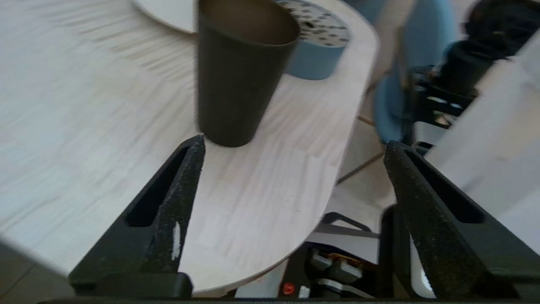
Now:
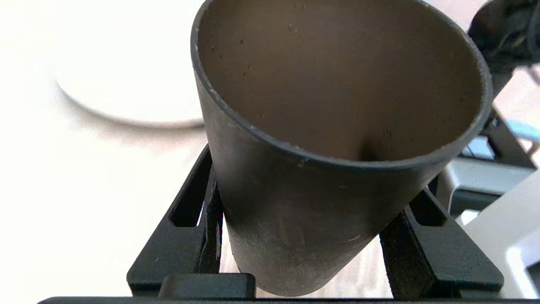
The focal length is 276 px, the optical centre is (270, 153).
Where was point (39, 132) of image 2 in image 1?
[115, 29]
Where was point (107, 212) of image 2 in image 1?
[153, 81]
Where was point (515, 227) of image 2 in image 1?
[442, 158]
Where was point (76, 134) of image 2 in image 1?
[139, 35]
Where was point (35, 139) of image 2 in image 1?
[112, 32]
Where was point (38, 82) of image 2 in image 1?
out of view
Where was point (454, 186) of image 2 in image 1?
[416, 141]
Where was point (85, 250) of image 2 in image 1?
[137, 95]
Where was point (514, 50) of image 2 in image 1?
[493, 40]
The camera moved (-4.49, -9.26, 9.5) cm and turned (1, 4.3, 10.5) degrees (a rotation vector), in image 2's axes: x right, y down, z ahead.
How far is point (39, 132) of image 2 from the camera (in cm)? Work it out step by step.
Match in image 1: (115, 29)
Lens distortion: small
With the camera's turn undone = (115, 29) rotated by (-1, -4.3, -10.5) degrees = (67, 62)
Shift in y = 62 - 132 = -70 px
Pixels from centre = 62 - 153 = -91 px
Depth = (focal length * move down - pixels from centre * move ahead) / shift = (276 * (-9.26) - (-91) * 9.5) / (-70) = (-2555.76 - (-864.5)) / (-70) = -1691.26 / (-70) = 24.2 cm
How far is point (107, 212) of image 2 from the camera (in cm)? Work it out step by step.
Match in image 1: (153, 81)
Lens distortion: small
With the camera's turn undone = (153, 81) rotated by (-1, -4.3, -10.5) degrees = (117, 109)
Shift in y = 109 - 212 = -103 px
Pixels from centre = 109 - 153 = -44 px
Depth = (focal length * move down - pixels from centre * move ahead) / shift = (276 * (-9.26) - (-44) * 9.5) / (-103) = (-2555.76 - (-418)) / (-103) = -2137.76 / (-103) = 20.8 cm
